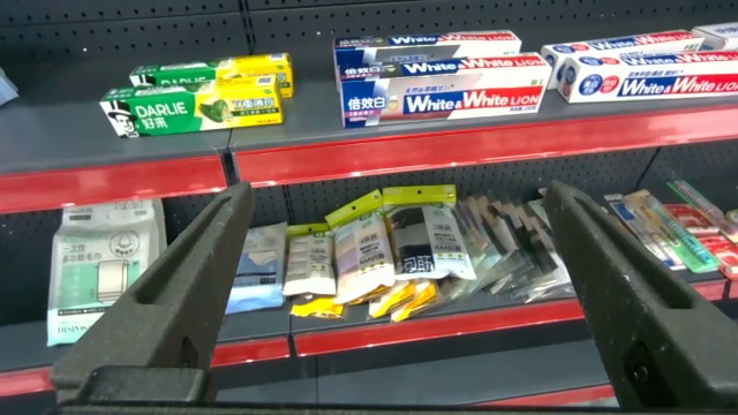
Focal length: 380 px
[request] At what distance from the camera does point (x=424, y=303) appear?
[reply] Close to 67.3cm.
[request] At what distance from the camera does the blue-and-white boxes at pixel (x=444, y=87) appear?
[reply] Close to 39.6cm.
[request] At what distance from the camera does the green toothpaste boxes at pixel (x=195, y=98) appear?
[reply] Close to 40.3cm.
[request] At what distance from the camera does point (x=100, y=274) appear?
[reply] Close to 69.9cm.
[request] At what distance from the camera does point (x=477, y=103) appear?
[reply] Close to 41.3cm.
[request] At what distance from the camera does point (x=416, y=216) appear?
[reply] Close to 74.6cm.
